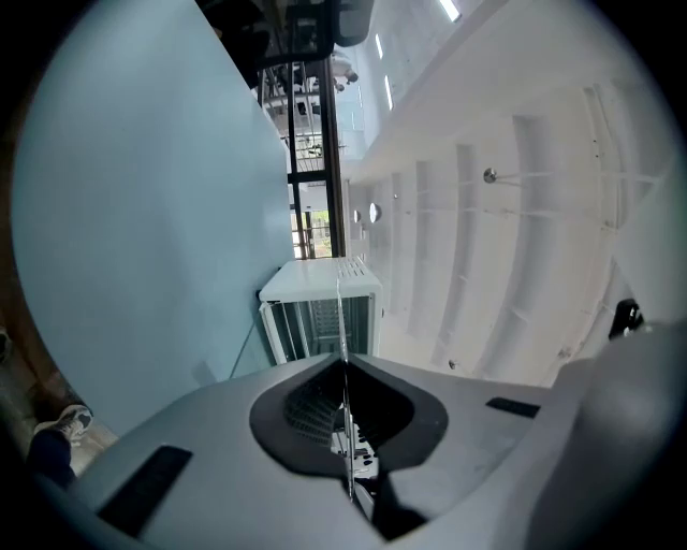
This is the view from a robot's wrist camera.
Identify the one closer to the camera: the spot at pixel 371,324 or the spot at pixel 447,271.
spot at pixel 371,324

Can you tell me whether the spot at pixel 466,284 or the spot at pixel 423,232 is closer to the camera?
spot at pixel 466,284

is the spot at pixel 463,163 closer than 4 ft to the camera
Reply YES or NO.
NO.

